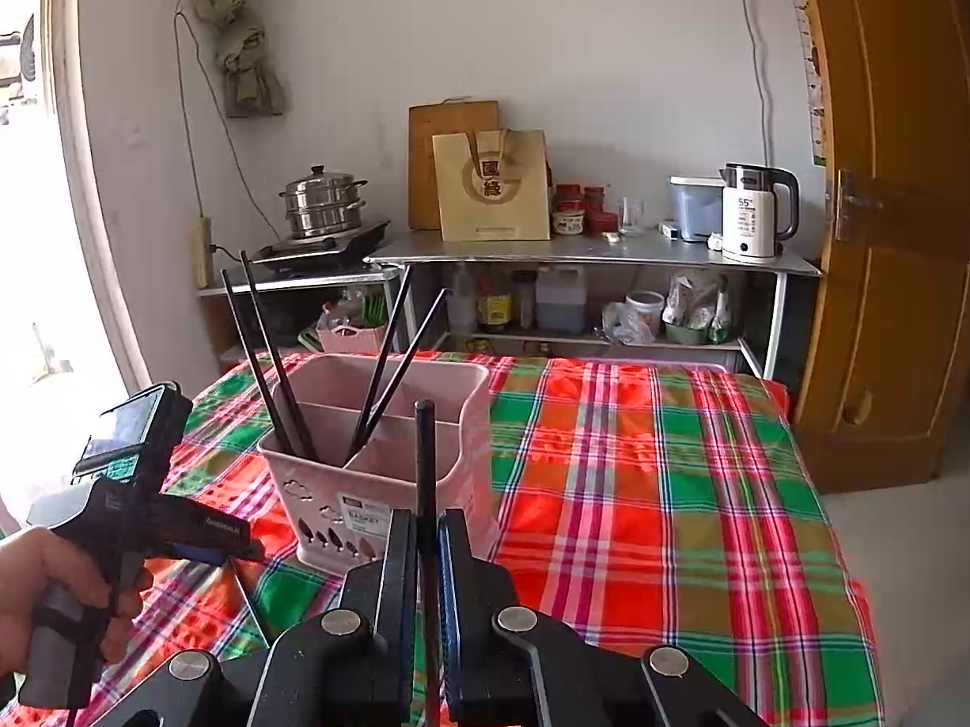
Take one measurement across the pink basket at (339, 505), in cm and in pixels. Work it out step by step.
Actual span ≈ 15.4 cm
Edge pixels: (268, 466), (490, 457)
Span in the image = √((490 − 268)² + (466 − 457)²) = 222 px
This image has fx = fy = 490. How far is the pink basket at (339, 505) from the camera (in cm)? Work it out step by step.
Distance from the camera = focal length × actual span / span in the image = 490 × 15.4 / 222 = 34.0 cm
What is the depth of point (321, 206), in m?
1.395
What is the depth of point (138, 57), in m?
1.038
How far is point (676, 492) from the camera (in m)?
0.380
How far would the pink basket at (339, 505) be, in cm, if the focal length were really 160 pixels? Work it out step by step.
Distance from the camera = focal length × actual span / span in the image = 160 × 15.4 / 222 = 11.1 cm
